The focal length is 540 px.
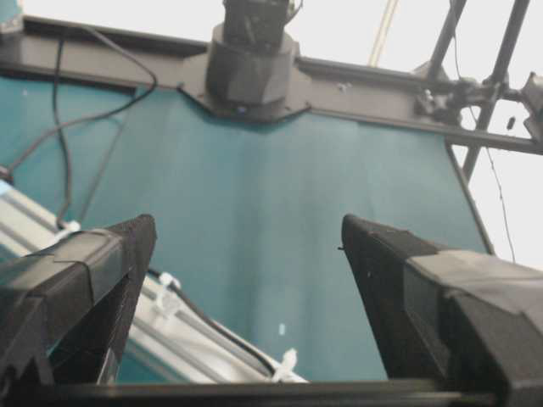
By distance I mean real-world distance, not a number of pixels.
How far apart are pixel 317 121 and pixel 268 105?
0.077 meters

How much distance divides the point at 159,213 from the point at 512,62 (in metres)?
0.631

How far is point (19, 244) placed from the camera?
49.6cm

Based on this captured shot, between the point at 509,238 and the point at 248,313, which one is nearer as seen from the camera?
the point at 248,313

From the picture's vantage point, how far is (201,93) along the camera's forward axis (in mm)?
743

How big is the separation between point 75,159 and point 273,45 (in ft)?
0.962

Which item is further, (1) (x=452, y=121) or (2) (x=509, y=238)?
(1) (x=452, y=121)

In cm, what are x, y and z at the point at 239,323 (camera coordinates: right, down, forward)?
(-2.0, 11.6, 51.0)

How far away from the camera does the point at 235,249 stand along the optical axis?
57.9cm

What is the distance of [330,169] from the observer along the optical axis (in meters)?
0.691

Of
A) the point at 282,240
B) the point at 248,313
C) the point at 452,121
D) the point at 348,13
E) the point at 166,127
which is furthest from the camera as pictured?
the point at 348,13

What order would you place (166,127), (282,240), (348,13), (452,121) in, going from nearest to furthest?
1. (282,240)
2. (166,127)
3. (452,121)
4. (348,13)

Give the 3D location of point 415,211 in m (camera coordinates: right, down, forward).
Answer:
(0.187, 0.013, 0.656)

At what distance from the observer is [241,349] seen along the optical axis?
0.449m

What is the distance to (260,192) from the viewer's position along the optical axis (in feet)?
2.098

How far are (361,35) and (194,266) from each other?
101.8 cm

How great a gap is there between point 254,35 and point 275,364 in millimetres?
435

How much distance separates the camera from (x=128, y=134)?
672 millimetres

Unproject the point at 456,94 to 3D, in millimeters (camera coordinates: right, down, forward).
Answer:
(301, -164, 834)

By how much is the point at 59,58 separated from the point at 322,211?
44.7 centimetres

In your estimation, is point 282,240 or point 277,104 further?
point 277,104

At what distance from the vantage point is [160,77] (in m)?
0.784

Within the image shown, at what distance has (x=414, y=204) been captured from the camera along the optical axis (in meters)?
0.665
